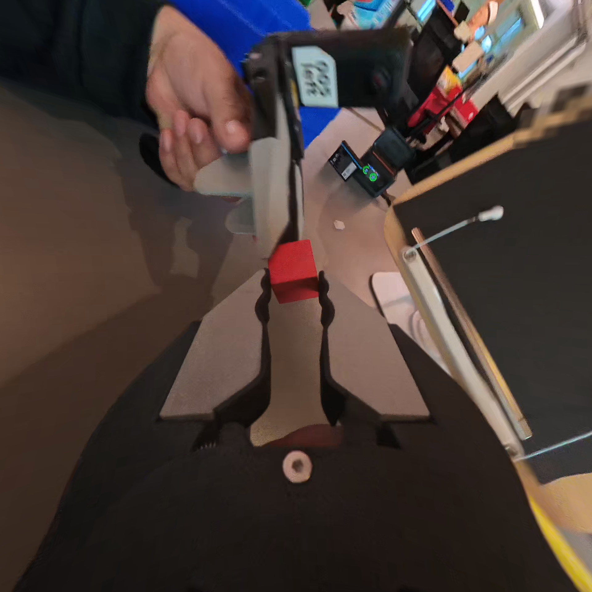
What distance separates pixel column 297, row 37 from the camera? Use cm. 17.8 centimetres
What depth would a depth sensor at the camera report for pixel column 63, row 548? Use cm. 4.3 centimetres
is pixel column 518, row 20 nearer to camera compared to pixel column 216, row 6 No
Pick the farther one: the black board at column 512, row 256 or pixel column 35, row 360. The black board at column 512, row 256
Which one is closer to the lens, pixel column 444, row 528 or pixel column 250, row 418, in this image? Pixel column 444, row 528
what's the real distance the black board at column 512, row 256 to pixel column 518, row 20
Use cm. 790.9 centimetres
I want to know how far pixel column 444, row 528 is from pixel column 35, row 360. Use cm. 19.9 centimetres
